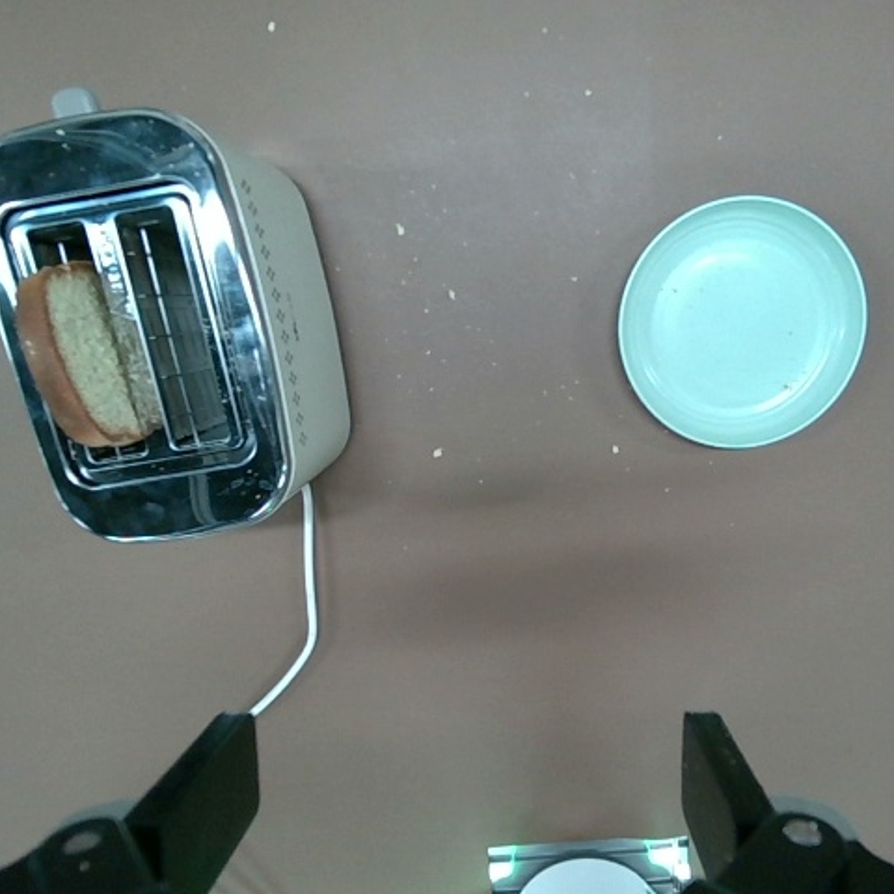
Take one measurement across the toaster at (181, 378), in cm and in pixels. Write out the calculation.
Actual size: about 24.5 cm
Edges: (112, 111), (220, 529)
Size in the image = sqrt((220 - 112)^2 + (529 - 111)^2) = 432 px
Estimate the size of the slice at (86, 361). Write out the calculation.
Actual size: about 10.3 cm
Edges: (57, 266), (112, 446)
Size in the image = sqrt((112 - 57)^2 + (446 - 266)^2) = 188 px
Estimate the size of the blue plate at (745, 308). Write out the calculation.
Actual size: about 19.7 cm
Edges: (652, 412), (832, 231)
Size in the image = sqrt((832 - 652)^2 + (412 - 231)^2) = 255 px
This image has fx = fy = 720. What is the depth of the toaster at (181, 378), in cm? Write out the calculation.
Distance from the camera = focal length * actual size / size in the image = 720 * 24.5 / 432 = 40.8 cm
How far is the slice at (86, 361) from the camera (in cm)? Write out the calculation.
Distance from the camera = focal length * actual size / size in the image = 720 * 10.3 / 188 = 39.4 cm
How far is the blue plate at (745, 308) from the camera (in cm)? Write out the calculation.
Distance from the camera = focal length * actual size / size in the image = 720 * 19.7 / 255 = 55.6 cm
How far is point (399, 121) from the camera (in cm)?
56.3
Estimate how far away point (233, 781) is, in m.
0.14
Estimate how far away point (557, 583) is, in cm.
64.3
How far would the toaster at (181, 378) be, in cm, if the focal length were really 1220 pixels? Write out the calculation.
Distance from the camera = focal length * actual size / size in the image = 1220 * 24.5 / 432 = 69.2 cm
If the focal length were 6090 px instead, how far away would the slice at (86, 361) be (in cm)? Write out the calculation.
Distance from the camera = focal length * actual size / size in the image = 6090 * 10.3 / 188 = 333.7 cm
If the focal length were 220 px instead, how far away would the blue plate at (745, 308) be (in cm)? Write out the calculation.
Distance from the camera = focal length * actual size / size in the image = 220 * 19.7 / 255 = 17.0 cm
